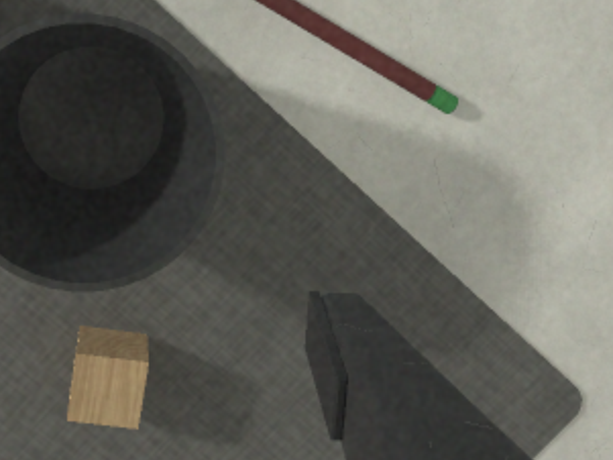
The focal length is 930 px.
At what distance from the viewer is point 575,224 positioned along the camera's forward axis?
0.410m

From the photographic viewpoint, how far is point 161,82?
33.6 centimetres

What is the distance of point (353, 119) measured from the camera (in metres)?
0.379

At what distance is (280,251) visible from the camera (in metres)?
0.387

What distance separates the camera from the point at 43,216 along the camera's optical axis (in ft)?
1.069

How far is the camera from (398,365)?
12.3 cm

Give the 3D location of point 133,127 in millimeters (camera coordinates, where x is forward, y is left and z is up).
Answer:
(356, 68, 40)

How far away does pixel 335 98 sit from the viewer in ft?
1.230

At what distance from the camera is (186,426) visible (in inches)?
15.77

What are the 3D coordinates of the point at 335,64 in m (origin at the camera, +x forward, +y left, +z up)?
(0.371, -0.011, 0.066)
